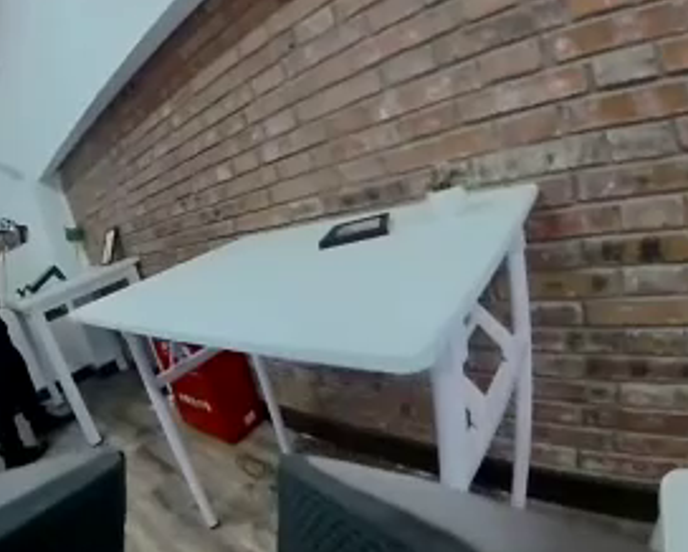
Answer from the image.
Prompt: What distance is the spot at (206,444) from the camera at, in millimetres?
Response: 1339

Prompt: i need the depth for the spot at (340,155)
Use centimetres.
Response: 89.3

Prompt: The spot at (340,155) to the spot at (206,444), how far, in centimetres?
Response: 115.9

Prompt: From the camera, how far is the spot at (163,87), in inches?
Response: 43.8

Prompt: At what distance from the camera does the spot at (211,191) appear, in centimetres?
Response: 117.2

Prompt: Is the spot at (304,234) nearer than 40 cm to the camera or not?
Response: No

